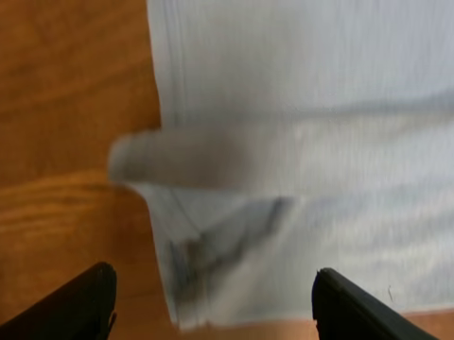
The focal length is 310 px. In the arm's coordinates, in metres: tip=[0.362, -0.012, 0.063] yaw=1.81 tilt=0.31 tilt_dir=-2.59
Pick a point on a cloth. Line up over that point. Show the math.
Cloth: pixel (327, 160)
Where the gripper would land: (227, 212)
Offset right in the image: about 0.050 m
Offset up in the image: about 0.030 m
Image right, in the arm's axes = (cos(yaw), sin(yaw)) = (cos(1.81), sin(1.81)) = (-0.237, 0.972)
Image up, in the arm's axes = (-sin(yaw), cos(yaw)) = (-0.972, -0.237)
Move = offset right * image right + offset up * image up = 0.050 * (-0.237, 0.972) + 0.030 * (-0.972, -0.237) = (-0.041, 0.041) m
New position = tip + move = (0.362, -0.012) + (-0.041, 0.041) = (0.321, 0.029) m
Length of the move = sqrt((-0.041)^2 + 0.041^2) = 0.058 m
Lined up already (within 0.02 m)? 0.058 >= 0.02, so no
